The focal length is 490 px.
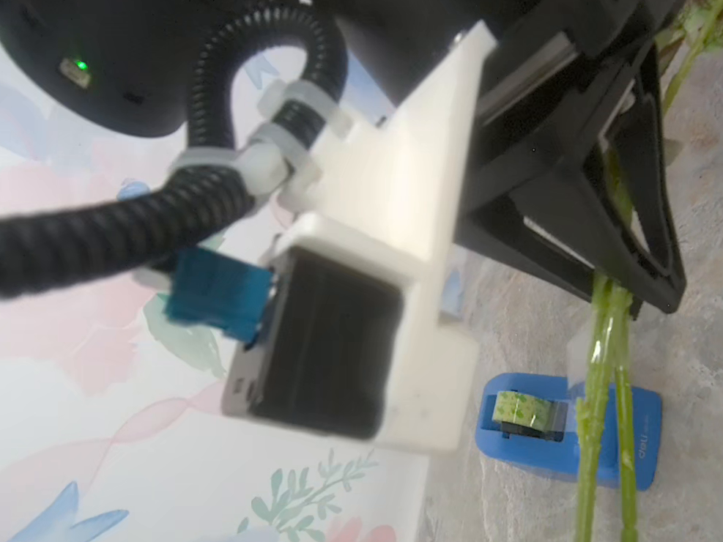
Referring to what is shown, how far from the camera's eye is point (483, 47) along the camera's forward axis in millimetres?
118

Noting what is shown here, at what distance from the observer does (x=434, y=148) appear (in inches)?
4.33

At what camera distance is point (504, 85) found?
0.12m

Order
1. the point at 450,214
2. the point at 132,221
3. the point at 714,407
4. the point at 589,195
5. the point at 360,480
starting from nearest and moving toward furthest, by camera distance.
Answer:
the point at 132,221
the point at 450,214
the point at 589,195
the point at 714,407
the point at 360,480

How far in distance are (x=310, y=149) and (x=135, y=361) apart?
1.333ft

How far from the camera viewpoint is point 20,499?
1.356 ft

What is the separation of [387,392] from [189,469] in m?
0.41

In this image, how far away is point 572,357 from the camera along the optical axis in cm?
33.0

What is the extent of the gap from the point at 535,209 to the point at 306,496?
406 millimetres

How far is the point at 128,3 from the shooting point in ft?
0.48

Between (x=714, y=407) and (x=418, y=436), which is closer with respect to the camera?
(x=418, y=436)

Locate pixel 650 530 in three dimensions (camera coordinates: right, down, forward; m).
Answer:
(0.151, 0.127, 0.225)

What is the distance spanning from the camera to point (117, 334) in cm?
46.6

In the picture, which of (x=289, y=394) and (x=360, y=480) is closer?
(x=289, y=394)

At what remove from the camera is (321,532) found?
46.1cm

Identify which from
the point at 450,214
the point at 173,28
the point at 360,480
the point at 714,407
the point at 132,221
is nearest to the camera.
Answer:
the point at 132,221

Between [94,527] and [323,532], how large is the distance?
0.601ft

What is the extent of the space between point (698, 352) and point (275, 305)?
0.25m

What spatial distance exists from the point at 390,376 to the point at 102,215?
0.05 meters

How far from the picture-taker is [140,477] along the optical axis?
1.435 feet

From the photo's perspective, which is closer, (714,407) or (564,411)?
(714,407)

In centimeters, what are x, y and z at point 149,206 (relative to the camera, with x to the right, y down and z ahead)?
(-3.3, -0.9, 8.7)

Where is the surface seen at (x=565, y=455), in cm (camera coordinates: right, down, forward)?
(11.8, 9.9, 25.9)
